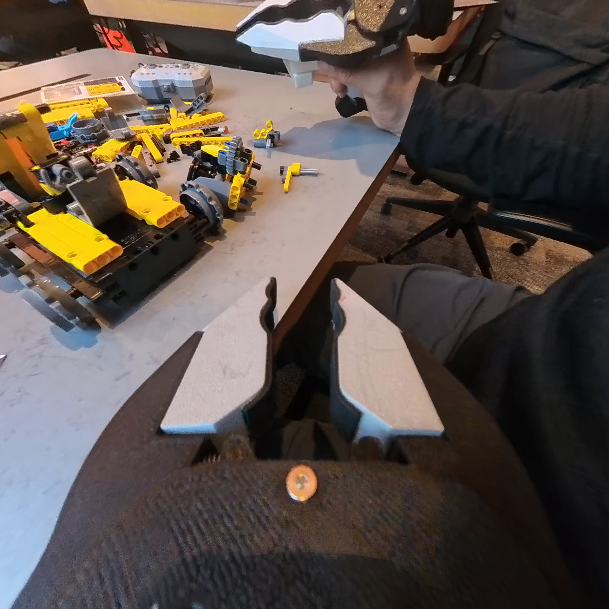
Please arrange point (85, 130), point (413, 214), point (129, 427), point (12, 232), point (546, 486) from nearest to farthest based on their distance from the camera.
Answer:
1. point (129, 427)
2. point (546, 486)
3. point (12, 232)
4. point (85, 130)
5. point (413, 214)

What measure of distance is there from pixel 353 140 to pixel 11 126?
303 mm

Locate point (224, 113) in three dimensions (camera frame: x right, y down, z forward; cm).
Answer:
(-11.5, -27.5, 36.7)

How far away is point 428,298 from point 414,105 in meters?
0.206

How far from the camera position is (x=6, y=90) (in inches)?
16.64

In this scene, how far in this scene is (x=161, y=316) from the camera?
0.544ft

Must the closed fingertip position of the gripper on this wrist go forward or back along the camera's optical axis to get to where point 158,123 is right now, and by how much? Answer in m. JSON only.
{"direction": "forward", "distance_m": 0.177}

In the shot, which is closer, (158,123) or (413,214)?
(158,123)

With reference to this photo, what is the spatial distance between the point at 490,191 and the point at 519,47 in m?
0.623

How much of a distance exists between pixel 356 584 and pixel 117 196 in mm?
199

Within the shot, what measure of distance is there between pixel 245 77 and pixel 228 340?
56.9cm

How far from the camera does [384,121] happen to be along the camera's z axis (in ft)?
0.971

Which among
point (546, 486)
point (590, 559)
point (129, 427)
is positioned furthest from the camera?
point (546, 486)

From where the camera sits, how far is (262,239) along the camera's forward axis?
20.9 centimetres

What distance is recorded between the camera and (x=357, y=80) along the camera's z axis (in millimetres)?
261

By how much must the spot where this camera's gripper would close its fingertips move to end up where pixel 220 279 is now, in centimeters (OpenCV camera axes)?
(-6.0, -0.3, 3.2)

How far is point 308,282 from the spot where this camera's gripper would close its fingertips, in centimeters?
3.5

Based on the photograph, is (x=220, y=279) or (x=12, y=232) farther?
(x=12, y=232)

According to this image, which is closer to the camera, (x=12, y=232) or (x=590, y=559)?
(x=590, y=559)

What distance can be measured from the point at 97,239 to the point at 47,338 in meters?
0.068

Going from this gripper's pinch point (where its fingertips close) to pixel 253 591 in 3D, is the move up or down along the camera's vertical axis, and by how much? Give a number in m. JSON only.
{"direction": "down", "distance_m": 0.058}

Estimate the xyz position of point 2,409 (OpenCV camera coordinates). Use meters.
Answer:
(-0.156, 0.054, 0.132)

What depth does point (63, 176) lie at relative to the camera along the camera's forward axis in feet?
0.489

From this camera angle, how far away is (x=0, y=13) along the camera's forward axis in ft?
3.803

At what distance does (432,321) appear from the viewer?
0.273m

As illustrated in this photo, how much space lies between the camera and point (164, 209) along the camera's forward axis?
168 mm

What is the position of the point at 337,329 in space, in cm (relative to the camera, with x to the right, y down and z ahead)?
(1.4, 1.0, 10.5)
